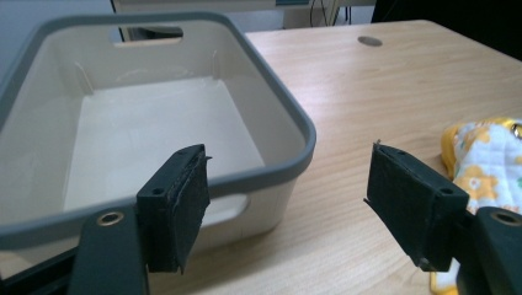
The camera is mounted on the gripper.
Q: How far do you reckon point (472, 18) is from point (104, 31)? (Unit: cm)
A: ~127.1cm.
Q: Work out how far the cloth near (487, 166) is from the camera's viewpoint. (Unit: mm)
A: ~215mm.
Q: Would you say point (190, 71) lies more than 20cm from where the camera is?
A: Yep.
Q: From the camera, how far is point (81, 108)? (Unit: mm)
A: ~316mm.
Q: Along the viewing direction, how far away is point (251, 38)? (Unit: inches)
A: ~19.7in.
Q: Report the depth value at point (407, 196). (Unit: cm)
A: ~7.8cm.
